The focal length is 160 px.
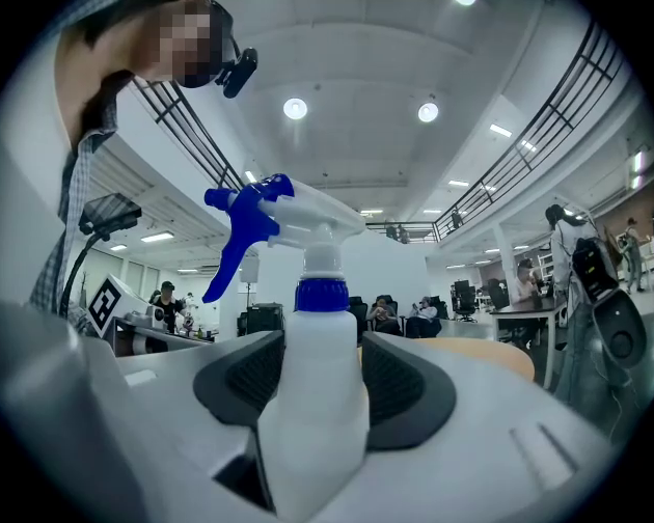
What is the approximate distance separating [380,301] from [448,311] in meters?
3.78

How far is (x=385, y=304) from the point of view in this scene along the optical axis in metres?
2.59

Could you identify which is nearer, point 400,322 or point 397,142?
point 400,322

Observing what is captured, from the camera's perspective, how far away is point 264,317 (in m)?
2.15

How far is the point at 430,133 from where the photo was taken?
3.24 m

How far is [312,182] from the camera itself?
5470mm

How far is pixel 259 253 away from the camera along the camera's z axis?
10.039ft

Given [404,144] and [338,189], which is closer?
[404,144]

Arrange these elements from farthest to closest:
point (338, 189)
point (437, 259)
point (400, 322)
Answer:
point (338, 189) > point (437, 259) > point (400, 322)

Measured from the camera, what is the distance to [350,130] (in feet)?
11.56

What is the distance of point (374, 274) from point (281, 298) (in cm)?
181.6

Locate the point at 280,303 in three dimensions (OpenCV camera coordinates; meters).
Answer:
(-0.857, 0.783, 2.801)

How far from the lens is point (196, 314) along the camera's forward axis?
4.97 m

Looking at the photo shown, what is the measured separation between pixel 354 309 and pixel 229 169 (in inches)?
130.19

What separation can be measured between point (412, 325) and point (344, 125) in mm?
4897

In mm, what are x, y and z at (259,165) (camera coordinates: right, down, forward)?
(-2282, -3209, 4510)

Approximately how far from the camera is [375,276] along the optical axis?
2.95m
